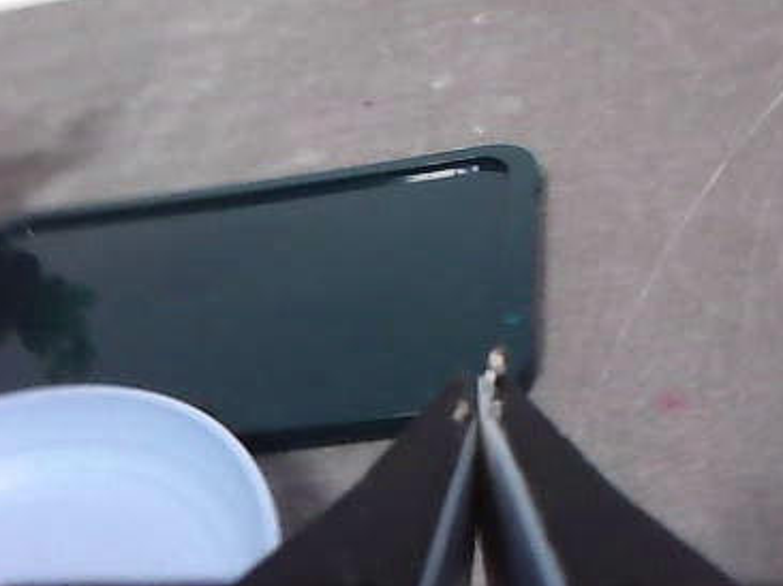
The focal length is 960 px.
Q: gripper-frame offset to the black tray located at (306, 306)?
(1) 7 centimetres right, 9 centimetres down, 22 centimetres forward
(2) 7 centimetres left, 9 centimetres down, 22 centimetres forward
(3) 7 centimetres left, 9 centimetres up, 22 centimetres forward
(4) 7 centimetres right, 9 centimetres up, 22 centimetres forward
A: (2)
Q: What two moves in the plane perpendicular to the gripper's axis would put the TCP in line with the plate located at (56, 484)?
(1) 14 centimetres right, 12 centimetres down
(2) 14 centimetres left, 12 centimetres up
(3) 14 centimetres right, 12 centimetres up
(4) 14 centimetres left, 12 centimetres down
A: (4)
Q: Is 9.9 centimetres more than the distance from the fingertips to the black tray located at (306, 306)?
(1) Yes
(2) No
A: (2)
